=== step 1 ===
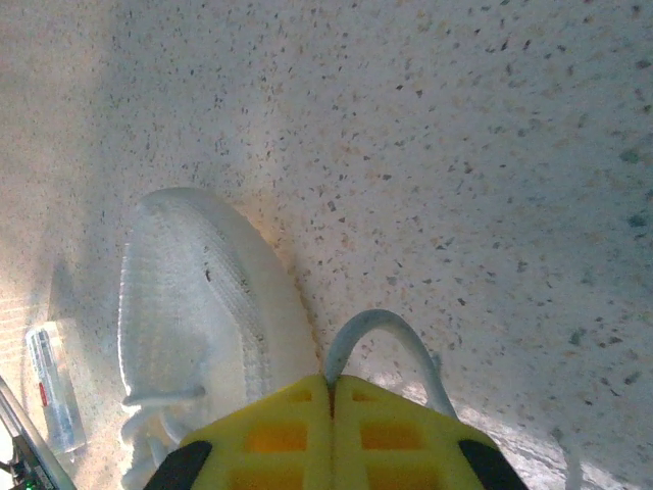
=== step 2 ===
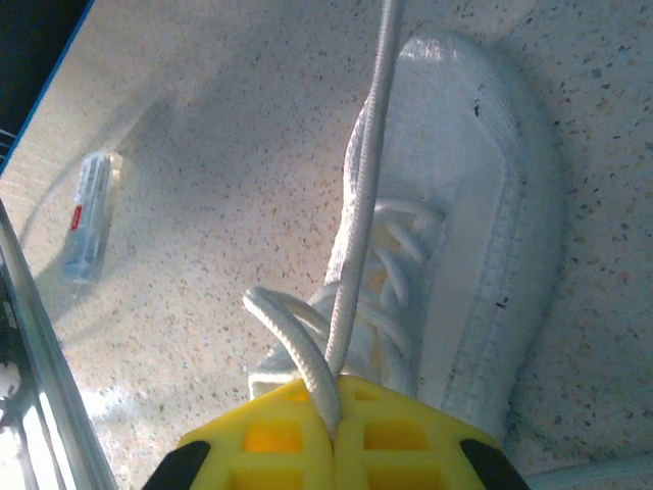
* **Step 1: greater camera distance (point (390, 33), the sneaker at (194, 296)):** sneaker at (194, 296)
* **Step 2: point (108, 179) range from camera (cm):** 36
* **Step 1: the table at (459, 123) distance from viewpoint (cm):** 13
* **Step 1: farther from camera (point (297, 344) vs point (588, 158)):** point (297, 344)
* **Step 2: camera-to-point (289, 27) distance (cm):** 29
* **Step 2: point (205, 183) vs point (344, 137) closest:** point (344, 137)
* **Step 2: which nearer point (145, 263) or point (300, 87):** point (300, 87)
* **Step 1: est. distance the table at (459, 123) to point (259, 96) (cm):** 10
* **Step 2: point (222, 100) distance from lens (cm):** 31
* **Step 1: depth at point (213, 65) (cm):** 21
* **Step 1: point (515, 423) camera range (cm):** 13
